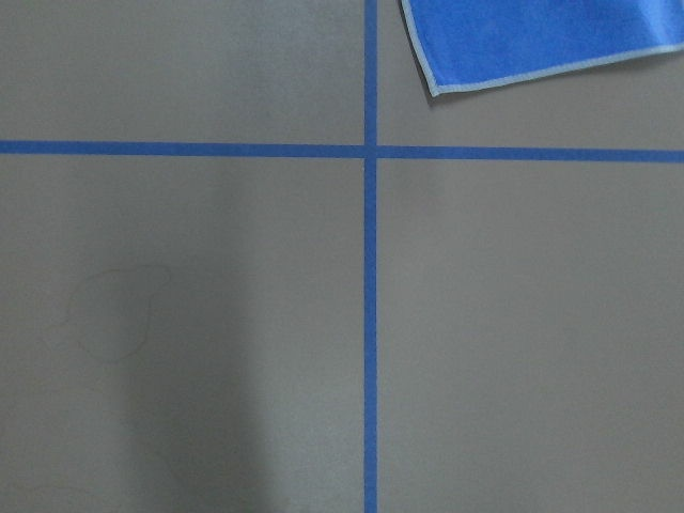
Judging by eye, the point at x=364, y=188 is 39.1cm from the camera.
The depth at the point at x=383, y=150 is 39.3cm.
In camera coordinates, the point at x=307, y=451 has a depth of 38.3cm.
The real-world distance between the point at x=59, y=251 and the point at x=364, y=188 is approximately 23.9cm.
The distance of the point at x=307, y=451 from the point at x=366, y=440 is about 4.6cm.
